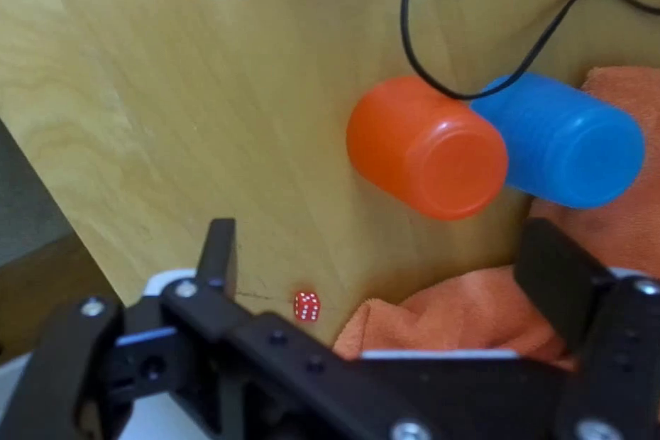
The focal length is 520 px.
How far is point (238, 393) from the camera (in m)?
0.10
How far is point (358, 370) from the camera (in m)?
0.08
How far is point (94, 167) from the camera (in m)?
0.33
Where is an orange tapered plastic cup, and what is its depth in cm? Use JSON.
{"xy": [428, 150], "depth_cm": 26.5}
